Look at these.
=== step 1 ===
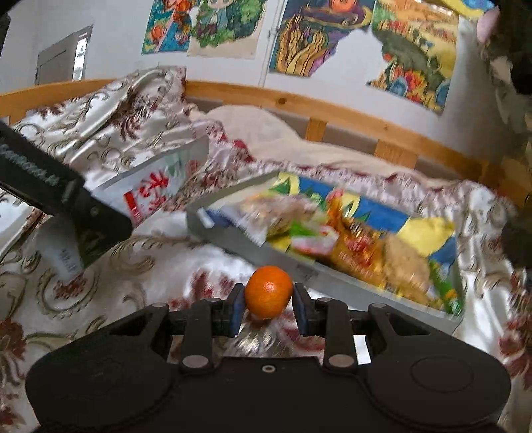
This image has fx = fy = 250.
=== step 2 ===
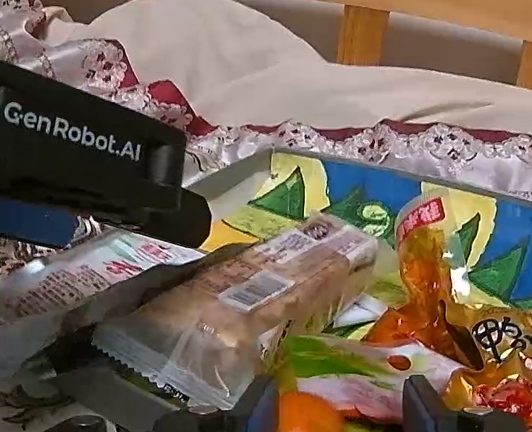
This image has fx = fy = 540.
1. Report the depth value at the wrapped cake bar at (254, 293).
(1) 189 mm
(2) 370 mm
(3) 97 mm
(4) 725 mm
1
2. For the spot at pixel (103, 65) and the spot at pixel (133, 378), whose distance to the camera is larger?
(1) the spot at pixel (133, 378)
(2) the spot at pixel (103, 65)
2
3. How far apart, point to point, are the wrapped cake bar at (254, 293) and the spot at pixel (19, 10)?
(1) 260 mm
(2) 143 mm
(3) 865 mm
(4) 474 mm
4
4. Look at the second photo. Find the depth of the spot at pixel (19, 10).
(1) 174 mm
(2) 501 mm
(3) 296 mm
2
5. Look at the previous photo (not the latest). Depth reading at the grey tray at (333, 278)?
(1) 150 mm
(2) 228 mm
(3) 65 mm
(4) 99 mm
2
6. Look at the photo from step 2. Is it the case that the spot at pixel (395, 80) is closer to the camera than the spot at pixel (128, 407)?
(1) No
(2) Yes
1
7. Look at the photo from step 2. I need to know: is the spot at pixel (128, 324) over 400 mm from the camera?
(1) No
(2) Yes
1
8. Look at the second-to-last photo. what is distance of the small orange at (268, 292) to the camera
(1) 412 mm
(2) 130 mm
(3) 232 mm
2
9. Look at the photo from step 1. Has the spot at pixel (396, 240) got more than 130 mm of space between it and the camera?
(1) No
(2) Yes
2
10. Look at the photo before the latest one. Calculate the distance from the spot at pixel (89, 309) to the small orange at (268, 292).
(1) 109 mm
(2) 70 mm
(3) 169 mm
3
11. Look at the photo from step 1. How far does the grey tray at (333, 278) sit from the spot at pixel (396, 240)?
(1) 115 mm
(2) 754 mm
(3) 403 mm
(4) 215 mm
1
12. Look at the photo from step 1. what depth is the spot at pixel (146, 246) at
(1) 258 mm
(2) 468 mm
1
